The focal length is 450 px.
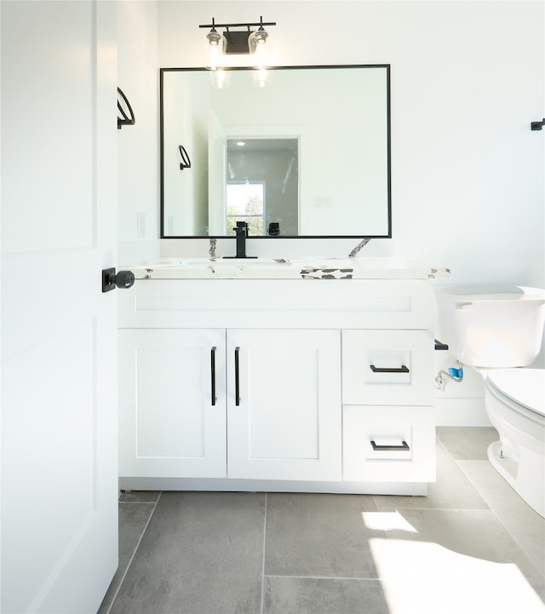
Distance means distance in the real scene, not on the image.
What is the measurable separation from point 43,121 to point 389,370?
4.01 feet

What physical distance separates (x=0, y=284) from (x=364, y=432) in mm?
1243

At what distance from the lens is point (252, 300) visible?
154 centimetres

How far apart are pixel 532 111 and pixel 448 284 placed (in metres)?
0.89

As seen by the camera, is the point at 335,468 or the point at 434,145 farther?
the point at 434,145

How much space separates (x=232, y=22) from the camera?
83.3 inches

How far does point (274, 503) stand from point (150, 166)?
1517mm

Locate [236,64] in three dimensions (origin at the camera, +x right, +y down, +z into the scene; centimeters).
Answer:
(-17, -116, 215)

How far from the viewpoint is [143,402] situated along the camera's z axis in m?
1.57

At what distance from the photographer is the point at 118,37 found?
1.64m

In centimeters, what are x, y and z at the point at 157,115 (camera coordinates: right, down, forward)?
(-55, -91, 214)

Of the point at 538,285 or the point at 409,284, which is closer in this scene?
the point at 409,284

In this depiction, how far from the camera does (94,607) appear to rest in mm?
1055

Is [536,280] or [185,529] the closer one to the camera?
[185,529]

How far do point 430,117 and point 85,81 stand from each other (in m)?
1.69

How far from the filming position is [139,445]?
5.18 feet

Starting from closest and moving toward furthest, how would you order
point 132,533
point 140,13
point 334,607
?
point 334,607 → point 132,533 → point 140,13

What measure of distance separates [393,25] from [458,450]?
1.97 meters

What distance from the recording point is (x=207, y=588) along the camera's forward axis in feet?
3.89

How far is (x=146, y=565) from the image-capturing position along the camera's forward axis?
1.27m

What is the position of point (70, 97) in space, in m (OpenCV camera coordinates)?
(-0.40, -0.42, 0.89)

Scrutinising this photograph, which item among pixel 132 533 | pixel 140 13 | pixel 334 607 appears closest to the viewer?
pixel 334 607

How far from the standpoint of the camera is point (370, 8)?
2.10 metres
